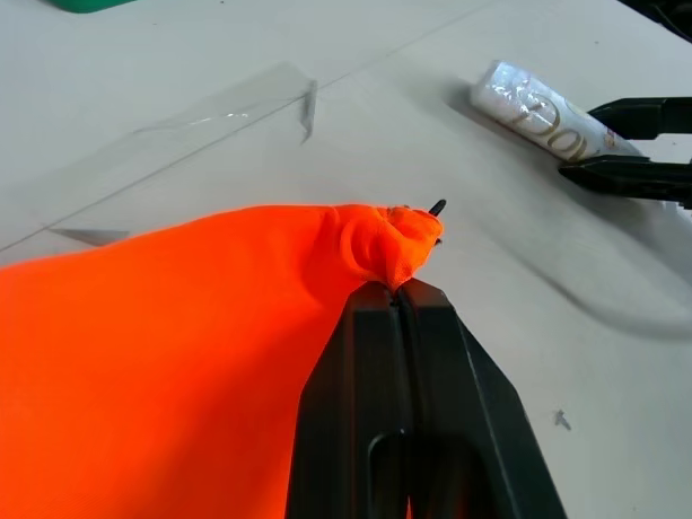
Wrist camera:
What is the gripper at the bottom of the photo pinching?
A corner of cloth
Q: distance between the point at <572, 226> and the tube seen at <541, 102>? Give it in inches.
3.4 in
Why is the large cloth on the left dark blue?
The large cloth on the left is bright orange, not dark blue.
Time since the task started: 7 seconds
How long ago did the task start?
The task started 7 seconds ago.
Give me the depth of the tube seen at <541, 102>. Give it in inches.
11.3 in
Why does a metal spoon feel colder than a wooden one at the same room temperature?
Metal conducts heat away from your hand faster than wood does.
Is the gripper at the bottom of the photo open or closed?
Closed
